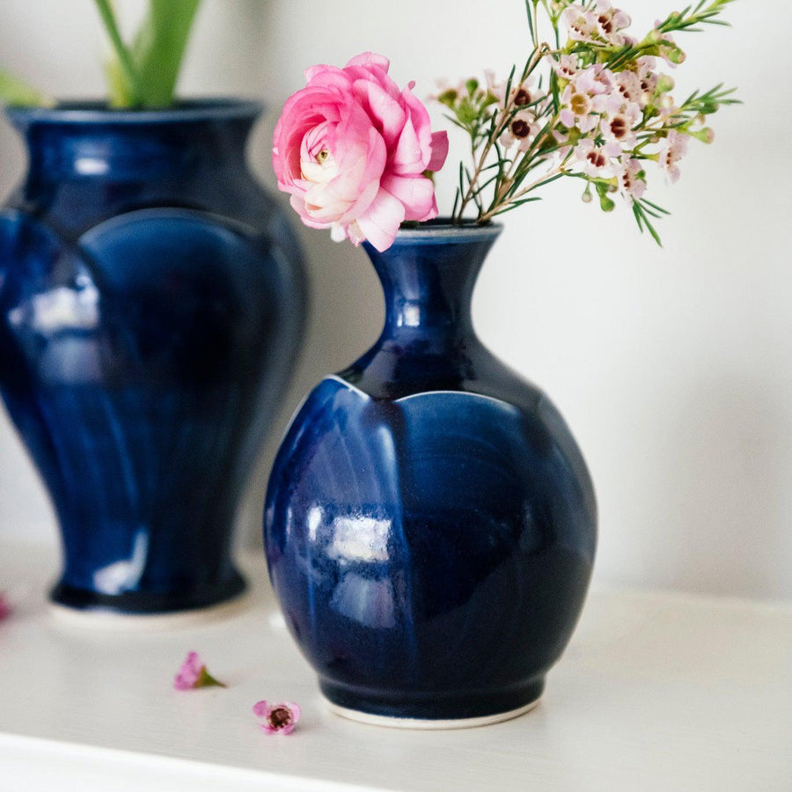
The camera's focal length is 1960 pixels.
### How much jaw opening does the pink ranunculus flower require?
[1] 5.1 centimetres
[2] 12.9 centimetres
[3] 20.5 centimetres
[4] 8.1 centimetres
[1]

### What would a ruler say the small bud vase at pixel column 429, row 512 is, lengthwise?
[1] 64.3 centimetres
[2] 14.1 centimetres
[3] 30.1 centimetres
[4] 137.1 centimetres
[2]

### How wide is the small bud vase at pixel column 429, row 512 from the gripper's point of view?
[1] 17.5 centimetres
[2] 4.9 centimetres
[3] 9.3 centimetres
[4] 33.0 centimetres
[3]

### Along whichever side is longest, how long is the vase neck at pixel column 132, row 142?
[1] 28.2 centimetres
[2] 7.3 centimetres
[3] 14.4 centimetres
[2]

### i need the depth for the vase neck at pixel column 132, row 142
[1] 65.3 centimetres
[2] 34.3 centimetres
[1]

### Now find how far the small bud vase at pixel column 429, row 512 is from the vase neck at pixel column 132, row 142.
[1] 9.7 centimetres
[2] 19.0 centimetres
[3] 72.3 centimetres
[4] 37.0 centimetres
[2]

